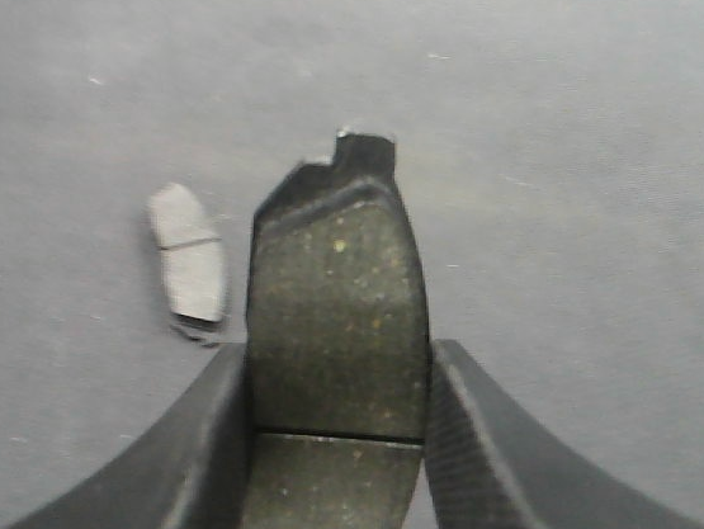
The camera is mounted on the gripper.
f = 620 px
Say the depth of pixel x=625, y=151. ~51.4 centimeters
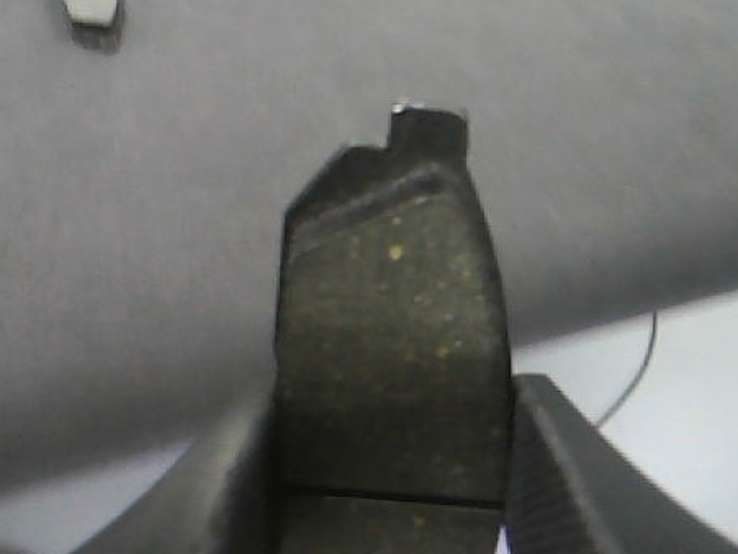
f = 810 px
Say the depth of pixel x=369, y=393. ~11.6 centimeters
